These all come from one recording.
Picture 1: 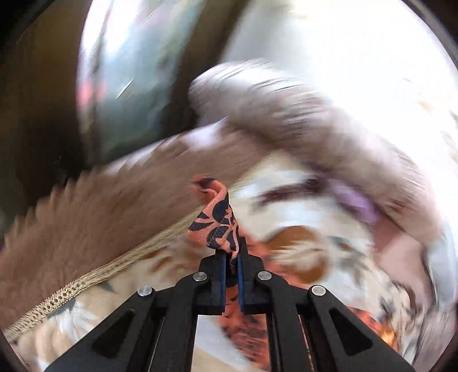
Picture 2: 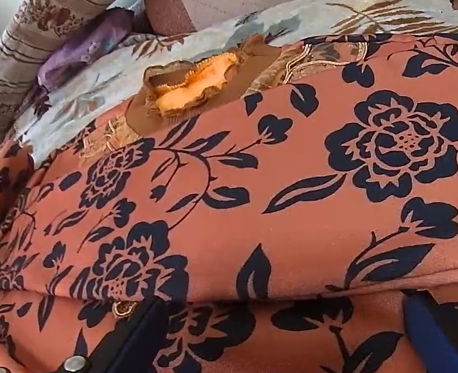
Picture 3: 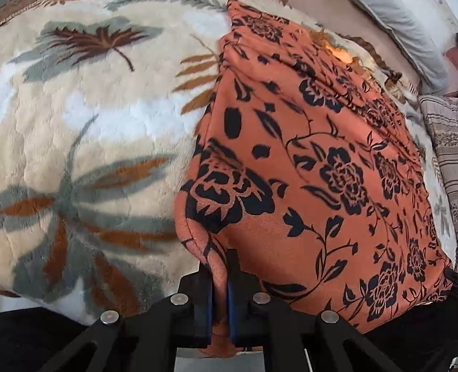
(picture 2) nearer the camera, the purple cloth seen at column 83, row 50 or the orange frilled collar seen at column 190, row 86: orange frilled collar
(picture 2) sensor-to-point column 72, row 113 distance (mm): 436
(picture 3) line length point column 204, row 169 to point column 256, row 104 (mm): 88
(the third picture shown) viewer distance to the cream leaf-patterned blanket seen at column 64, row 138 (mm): 128
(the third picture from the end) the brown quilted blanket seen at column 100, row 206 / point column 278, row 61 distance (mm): 817
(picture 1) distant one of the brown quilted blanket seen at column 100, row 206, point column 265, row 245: point column 265, row 245
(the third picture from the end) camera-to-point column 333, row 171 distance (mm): 343
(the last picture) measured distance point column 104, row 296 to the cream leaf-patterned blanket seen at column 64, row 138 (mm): 116
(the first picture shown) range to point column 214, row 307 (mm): 63
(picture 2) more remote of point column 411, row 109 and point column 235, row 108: point column 235, row 108
